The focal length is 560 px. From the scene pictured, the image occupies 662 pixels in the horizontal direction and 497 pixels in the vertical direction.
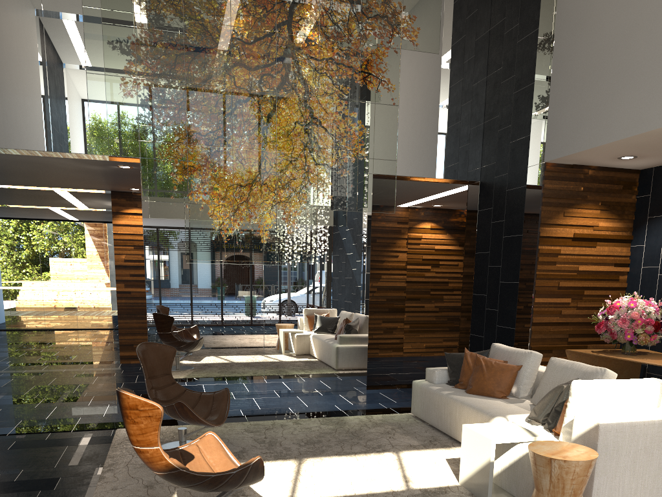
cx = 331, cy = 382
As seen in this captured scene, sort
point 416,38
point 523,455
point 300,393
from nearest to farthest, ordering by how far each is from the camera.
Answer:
1. point 523,455
2. point 416,38
3. point 300,393

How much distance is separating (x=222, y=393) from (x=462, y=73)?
17.5ft

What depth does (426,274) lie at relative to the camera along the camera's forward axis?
419 inches

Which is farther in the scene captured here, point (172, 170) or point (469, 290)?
point (469, 290)

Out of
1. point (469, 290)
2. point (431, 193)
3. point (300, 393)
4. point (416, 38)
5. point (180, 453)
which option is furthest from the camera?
point (431, 193)

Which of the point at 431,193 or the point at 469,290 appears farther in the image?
the point at 431,193

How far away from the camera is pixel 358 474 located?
4331mm

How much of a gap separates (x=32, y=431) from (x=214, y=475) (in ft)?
10.9

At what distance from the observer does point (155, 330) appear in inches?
264

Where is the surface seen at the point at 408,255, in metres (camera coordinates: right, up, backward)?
(1.47, 2.39, -10.50)

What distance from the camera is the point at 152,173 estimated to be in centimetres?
555

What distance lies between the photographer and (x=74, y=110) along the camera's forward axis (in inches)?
239

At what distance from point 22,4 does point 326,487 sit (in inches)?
232

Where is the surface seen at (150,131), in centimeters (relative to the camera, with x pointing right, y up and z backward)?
(-177, 247, -548)

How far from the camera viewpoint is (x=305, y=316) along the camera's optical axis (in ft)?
23.6

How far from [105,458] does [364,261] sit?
13.6 feet

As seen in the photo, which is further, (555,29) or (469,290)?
(469,290)

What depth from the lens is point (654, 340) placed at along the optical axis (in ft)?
19.1

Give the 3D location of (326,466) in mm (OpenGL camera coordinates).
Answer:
(-34, -680, -4496)

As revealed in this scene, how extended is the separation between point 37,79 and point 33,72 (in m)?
0.08

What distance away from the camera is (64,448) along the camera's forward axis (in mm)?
4892

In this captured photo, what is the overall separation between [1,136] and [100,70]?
4.98 feet

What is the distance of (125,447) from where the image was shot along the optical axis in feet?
16.1
